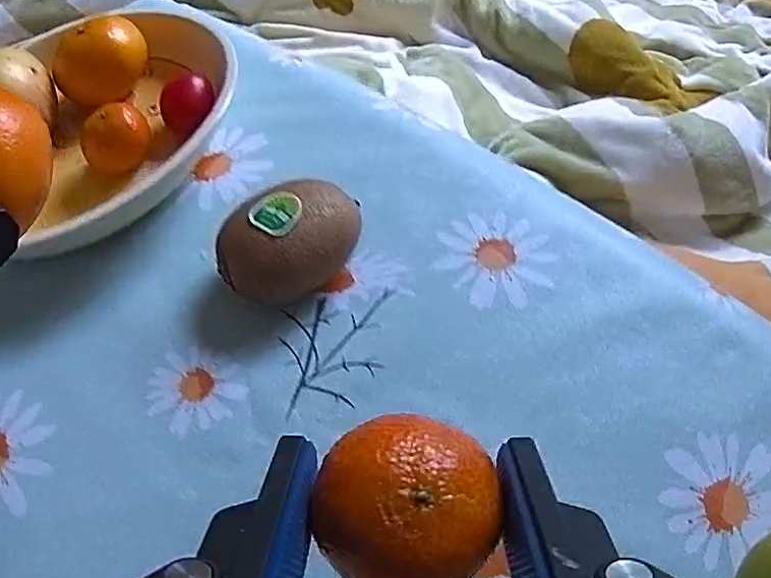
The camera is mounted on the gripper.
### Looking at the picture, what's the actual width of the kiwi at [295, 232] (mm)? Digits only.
60

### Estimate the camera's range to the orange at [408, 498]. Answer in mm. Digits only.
102

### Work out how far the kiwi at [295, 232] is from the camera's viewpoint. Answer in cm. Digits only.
24.3

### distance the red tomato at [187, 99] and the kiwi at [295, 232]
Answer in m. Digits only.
0.120

